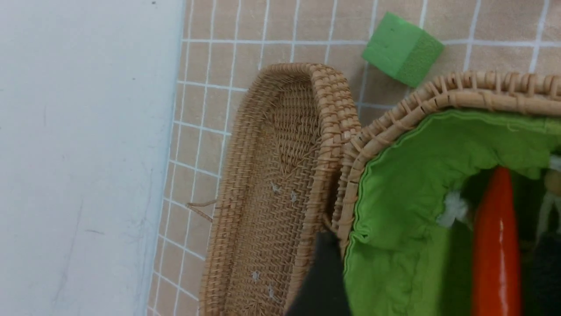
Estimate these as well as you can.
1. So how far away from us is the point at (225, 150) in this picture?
Looks like 0.448 m.
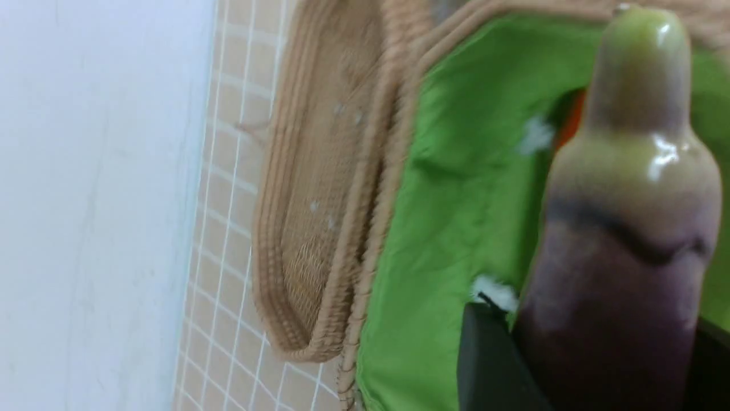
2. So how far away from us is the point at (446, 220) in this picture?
Looks like 0.288 m.
